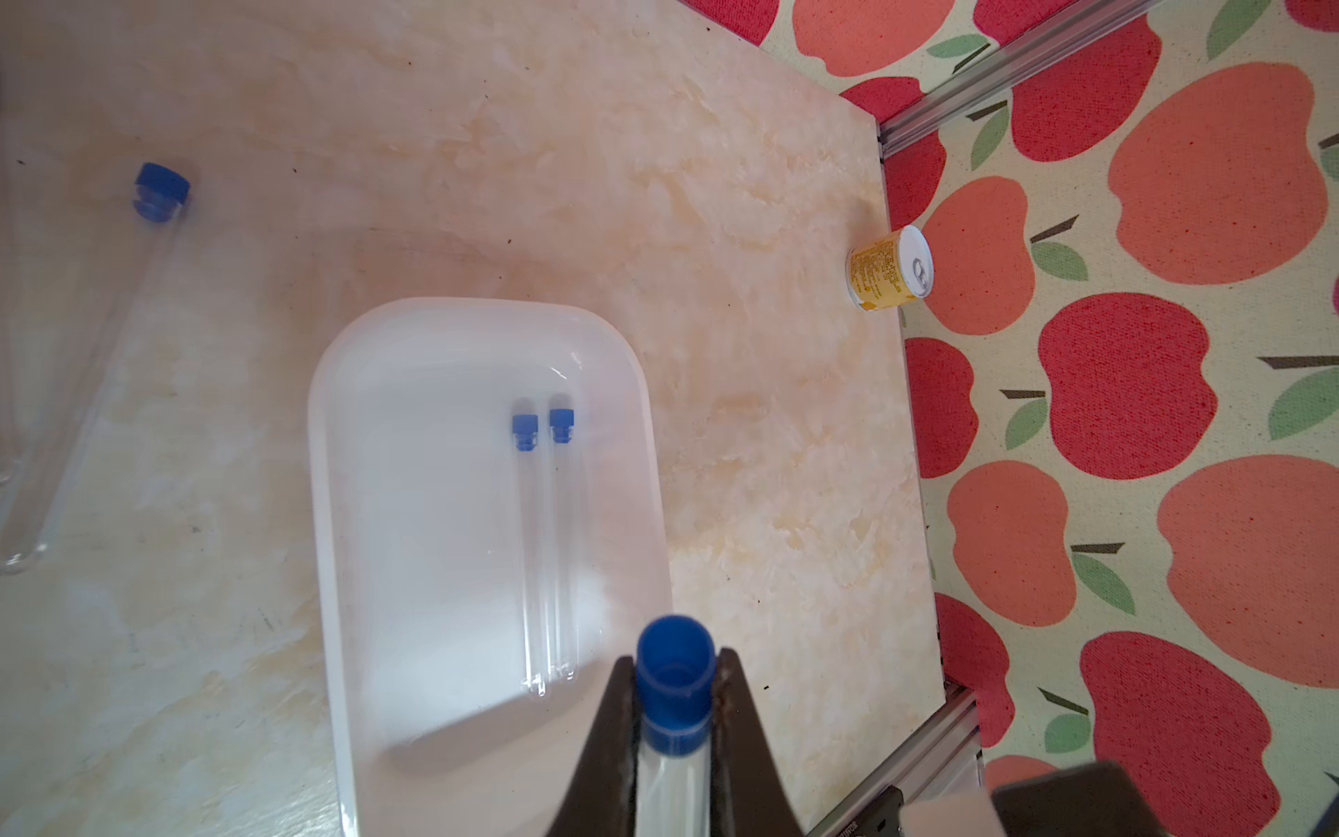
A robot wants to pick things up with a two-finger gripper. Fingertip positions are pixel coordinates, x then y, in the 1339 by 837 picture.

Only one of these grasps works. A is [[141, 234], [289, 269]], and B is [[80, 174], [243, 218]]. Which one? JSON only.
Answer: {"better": "B", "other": "slips"}

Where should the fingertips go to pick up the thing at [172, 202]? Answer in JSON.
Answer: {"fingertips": [[106, 184], [221, 218]]}

